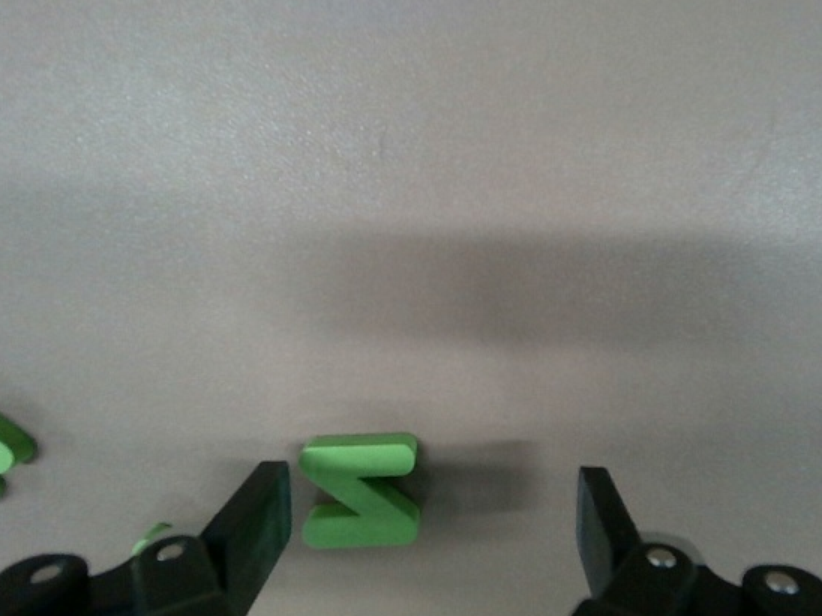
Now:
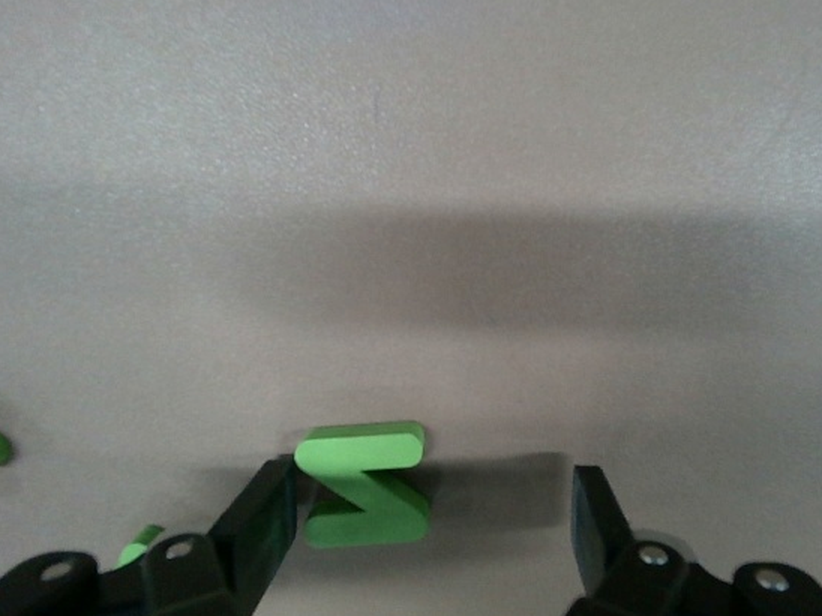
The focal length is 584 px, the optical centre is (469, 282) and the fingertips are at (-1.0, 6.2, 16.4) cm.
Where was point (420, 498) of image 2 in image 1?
[412, 504]
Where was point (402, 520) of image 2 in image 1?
[394, 525]
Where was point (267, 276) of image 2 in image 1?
[278, 296]
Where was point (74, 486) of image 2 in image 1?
[92, 484]
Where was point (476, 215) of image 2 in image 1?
[470, 244]
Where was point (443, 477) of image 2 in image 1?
[433, 484]
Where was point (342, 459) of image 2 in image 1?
[340, 466]
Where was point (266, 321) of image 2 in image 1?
[275, 337]
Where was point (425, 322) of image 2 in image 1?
[421, 343]
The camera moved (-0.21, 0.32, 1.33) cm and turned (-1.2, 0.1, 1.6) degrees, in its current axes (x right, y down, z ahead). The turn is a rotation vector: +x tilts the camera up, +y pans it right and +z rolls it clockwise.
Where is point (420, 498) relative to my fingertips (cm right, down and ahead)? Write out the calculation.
In image 1: (412, 504)
Lens distortion: small
Corrected for the turn = (412, 504) rotated by (1.2, -0.1, -1.6) degrees = (417, 492)
Shift in y = 492 - 498 = -6 px, too small to triangulate
Depth ≈ 15.3 cm
Right of the camera = (x - centre x) * depth / focal length = (420 - 469) * 15.3 / 584 = -1.3 cm
Down from the camera = (y - centre y) * depth / focal length = (498 - 282) * 15.3 / 584 = 5.7 cm
Offset = (right, down, depth) - fingertips = (-1.3, 5.7, 15.3) - (-1.0, 6.2, 16.4) = (-0.3, -0.5, -1.1) cm
Between the fingers? yes
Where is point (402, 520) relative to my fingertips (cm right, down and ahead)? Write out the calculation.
In image 1: (394, 525)
Lens distortion: small
Corrected for the turn = (394, 525) rotated by (1.2, -0.1, -1.6) degrees = (400, 513)
Shift in y = 513 - 520 = -7 px, too small to triangulate
Depth ≈ 14.8 cm
Right of the camera = (x - centre x) * depth / focal length = (402 - 469) * 14.8 / 584 = -1.7 cm
Down from the camera = (y - centre y) * depth / focal length = (520 - 282) * 14.8 / 584 = 6.0 cm
Offset = (right, down, depth) - fingertips = (-1.7, 6.0, 14.8) - (-1.0, 6.2, 16.4) = (-0.7, -0.2, -1.6) cm
Between the fingers? yes
